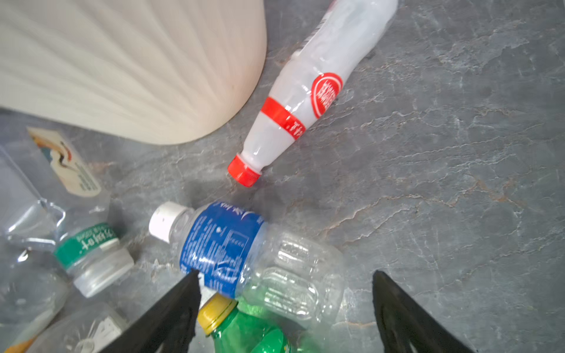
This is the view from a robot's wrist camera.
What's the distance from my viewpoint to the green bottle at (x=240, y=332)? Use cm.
16.0 cm
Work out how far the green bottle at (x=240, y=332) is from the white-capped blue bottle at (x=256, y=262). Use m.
0.064 m
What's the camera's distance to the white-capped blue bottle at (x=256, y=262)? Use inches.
5.7 in
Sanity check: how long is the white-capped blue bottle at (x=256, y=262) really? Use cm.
16.3 cm
